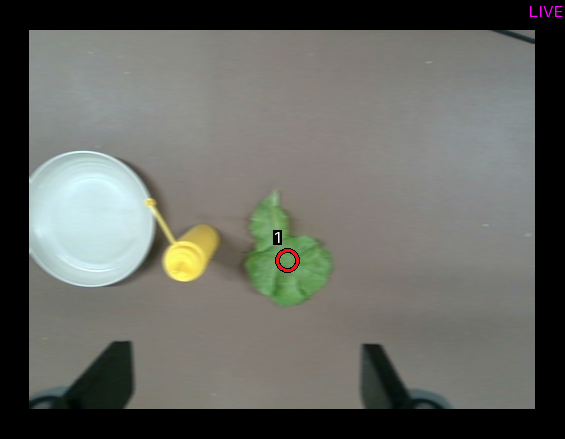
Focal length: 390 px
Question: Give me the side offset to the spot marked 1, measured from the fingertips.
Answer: Right 1.2 inches.

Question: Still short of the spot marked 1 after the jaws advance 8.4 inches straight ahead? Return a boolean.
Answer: True

